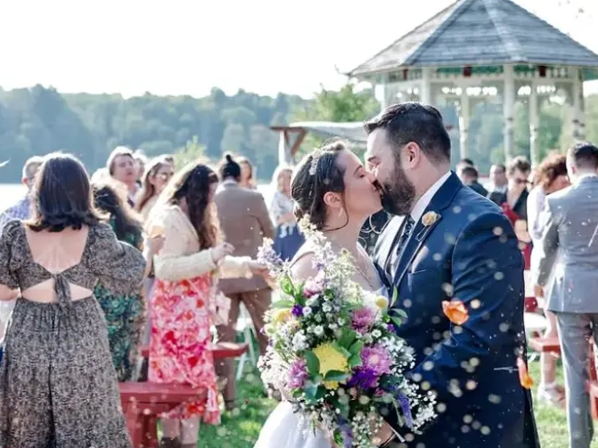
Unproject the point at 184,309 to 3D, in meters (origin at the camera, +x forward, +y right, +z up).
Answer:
(8.13, -0.88, -0.66)

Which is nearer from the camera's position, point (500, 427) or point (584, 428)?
point (500, 427)

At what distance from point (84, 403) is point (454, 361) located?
305 cm

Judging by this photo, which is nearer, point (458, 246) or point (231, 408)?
point (458, 246)

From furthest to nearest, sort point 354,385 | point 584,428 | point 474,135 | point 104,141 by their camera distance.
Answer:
point 104,141 → point 474,135 → point 584,428 → point 354,385

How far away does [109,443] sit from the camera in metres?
5.80

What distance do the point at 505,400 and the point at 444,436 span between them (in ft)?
0.78

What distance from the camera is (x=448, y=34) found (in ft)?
75.0

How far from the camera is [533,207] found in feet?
36.9

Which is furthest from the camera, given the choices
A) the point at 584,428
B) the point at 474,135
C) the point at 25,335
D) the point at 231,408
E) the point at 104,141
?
the point at 104,141

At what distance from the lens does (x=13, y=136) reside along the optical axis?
61241 mm

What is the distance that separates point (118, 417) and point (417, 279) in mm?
2981

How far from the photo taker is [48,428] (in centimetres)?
574

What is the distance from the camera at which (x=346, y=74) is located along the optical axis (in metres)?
24.6

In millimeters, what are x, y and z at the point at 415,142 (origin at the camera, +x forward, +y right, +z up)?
(3511, 400, 280)

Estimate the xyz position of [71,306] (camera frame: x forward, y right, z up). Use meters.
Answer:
(5.81, -1.24, -0.45)

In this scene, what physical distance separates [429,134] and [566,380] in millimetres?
4253

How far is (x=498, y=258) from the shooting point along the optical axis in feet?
10.7

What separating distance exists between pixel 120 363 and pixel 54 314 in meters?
1.96

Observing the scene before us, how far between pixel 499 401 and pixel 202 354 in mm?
5060

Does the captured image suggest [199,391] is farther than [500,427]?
Yes

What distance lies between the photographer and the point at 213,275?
8.07m

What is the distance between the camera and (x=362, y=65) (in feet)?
79.3
